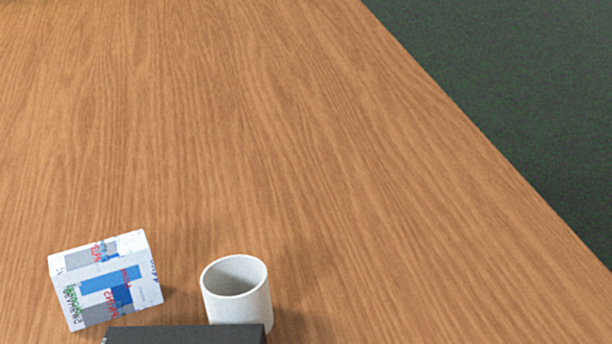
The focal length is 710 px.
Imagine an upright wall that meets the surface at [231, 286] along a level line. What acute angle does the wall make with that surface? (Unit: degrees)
1

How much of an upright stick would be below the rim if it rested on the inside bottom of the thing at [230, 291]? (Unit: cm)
4.0

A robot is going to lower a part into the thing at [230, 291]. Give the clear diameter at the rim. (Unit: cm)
4.5

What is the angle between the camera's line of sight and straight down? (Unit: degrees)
59

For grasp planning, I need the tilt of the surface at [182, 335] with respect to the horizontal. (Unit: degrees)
0

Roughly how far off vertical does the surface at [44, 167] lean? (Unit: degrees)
90

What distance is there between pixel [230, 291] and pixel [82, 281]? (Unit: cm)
10.9

